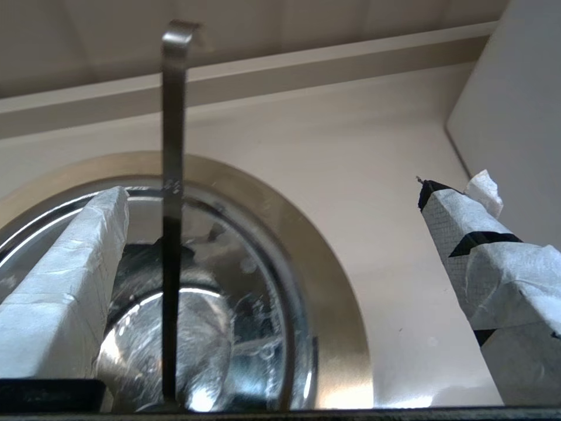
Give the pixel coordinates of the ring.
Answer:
(338, 303)

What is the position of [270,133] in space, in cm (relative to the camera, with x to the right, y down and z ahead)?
(-0.8, -6.3, 30.9)

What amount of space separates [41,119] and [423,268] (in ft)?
1.012

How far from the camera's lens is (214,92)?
1.040 ft

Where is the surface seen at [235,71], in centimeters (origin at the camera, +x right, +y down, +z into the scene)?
(-3.7, -11.5, 31.0)

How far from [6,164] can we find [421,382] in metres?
0.336

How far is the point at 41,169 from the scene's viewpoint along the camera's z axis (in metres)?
0.285

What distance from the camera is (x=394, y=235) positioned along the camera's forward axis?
0.265 metres

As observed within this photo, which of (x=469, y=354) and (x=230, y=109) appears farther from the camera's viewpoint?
(x=230, y=109)

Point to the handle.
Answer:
(173, 145)

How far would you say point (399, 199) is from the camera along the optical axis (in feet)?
0.917

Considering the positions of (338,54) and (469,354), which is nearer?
(469,354)

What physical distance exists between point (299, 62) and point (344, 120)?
0.202ft

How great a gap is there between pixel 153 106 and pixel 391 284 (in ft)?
0.764

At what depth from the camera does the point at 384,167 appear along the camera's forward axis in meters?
0.293

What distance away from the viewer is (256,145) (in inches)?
11.91

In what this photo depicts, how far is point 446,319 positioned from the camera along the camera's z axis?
23.8cm

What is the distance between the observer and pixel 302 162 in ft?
0.963

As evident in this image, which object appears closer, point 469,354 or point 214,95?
point 469,354
